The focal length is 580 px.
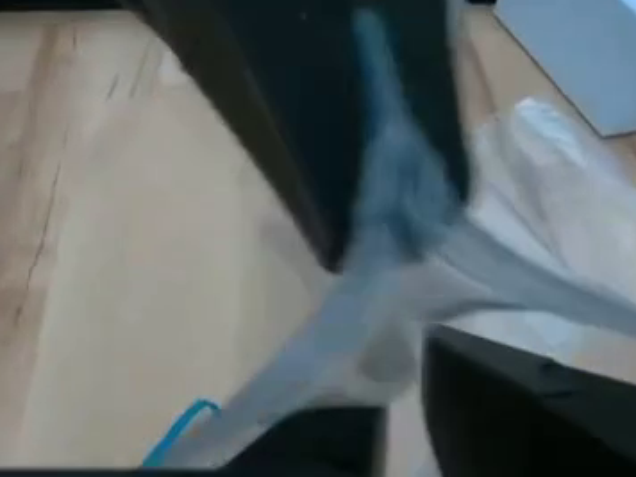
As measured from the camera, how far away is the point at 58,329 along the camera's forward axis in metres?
0.277

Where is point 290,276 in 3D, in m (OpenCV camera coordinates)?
(-0.014, 0.019, 0.299)

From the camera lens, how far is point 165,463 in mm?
238

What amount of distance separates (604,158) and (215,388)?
0.276 meters

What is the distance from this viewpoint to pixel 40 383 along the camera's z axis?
260 millimetres

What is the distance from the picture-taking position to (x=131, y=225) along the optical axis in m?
0.318

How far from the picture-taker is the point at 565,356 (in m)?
0.270

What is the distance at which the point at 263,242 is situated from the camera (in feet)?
1.029

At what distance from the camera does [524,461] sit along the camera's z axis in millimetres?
61

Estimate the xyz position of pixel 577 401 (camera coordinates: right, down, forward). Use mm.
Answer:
(29, 18, 63)

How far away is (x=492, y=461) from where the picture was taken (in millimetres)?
66

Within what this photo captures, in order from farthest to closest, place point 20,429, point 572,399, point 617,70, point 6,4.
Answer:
point 6,4 → point 617,70 → point 20,429 → point 572,399

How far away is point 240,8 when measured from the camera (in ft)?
0.145

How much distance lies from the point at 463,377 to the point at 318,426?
0.98 inches

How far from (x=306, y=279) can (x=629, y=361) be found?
16.4 cm

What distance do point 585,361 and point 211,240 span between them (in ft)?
0.649

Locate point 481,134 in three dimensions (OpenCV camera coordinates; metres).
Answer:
(0.107, -0.067, 0.372)

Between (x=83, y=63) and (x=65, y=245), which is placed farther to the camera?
(x=83, y=63)

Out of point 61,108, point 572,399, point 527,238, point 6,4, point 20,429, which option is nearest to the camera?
point 572,399

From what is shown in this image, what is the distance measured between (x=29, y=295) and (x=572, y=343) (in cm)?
26.7

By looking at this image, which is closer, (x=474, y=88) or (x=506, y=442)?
(x=506, y=442)

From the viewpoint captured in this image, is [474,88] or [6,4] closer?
[474,88]
